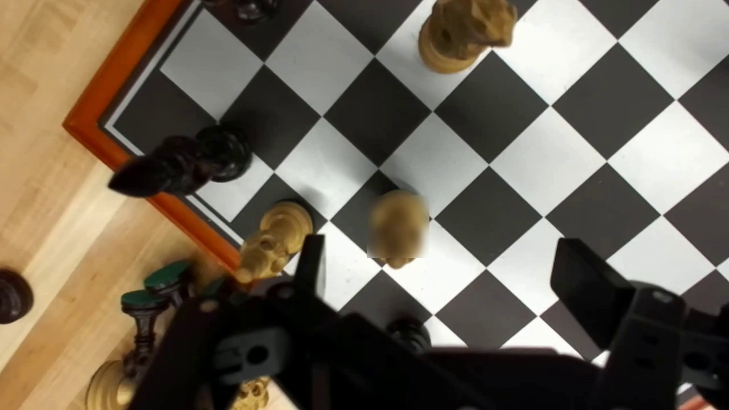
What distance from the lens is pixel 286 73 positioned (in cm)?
21.2

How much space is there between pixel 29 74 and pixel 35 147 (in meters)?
0.043

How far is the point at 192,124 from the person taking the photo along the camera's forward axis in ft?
0.738

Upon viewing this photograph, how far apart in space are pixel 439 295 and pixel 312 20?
157mm

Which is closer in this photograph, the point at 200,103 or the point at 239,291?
the point at 200,103

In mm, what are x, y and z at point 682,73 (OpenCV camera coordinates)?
(145, -61, 191)

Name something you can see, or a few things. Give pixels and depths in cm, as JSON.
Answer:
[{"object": "light brown knight", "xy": [463, 34], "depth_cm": 13.5}]

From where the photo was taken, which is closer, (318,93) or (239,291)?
(318,93)

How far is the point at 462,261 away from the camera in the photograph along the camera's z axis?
8.81 inches

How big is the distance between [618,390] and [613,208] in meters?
0.161

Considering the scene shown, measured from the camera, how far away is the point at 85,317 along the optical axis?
0.280m

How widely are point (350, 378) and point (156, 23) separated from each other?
21.7cm

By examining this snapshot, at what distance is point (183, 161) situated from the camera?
17.0 cm

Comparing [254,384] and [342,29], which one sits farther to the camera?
[254,384]

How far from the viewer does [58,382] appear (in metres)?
0.296

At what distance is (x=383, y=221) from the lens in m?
0.183

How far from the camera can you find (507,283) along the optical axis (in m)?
0.224

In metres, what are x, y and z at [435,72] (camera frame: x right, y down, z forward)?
(0.034, -0.065, 0.203)
